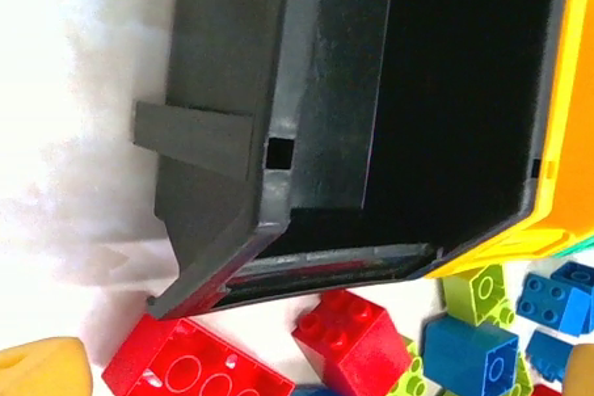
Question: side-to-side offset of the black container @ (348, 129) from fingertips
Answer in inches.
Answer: 0.4 in right

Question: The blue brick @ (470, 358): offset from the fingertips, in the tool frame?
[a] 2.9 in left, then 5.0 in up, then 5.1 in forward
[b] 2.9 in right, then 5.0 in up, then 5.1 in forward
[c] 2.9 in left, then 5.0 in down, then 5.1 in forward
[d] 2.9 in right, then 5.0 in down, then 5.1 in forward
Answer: d

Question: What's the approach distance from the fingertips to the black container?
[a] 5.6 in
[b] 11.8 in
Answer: a

